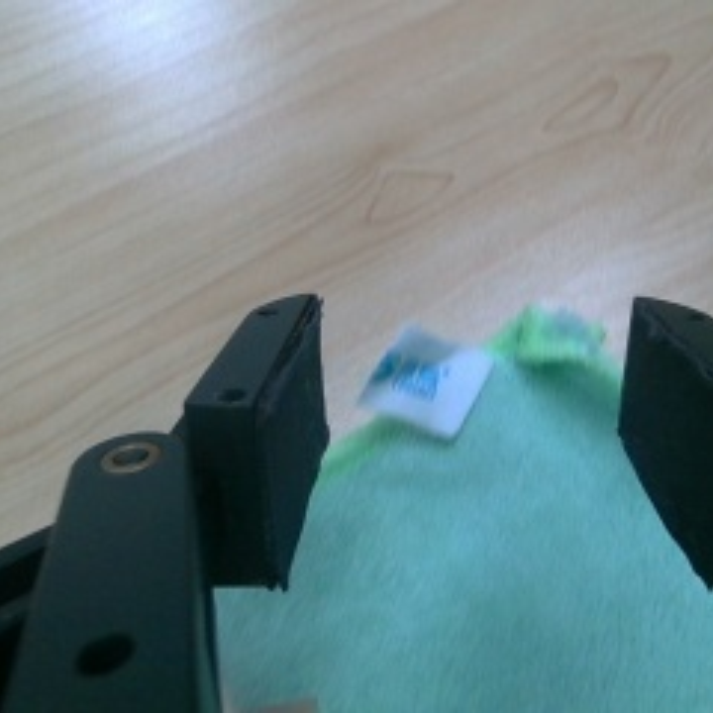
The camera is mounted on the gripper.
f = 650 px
Query: What's the depth to the small white tag at <426, 378>?
Result: 0.167 metres
Query: What's the depth of the mint-green cloth at <497, 592> in this frame?
Result: 0.147 metres
Query: To grasp the small white tag at <426, 378>, what opening width is needed?
Result: 0.026 metres
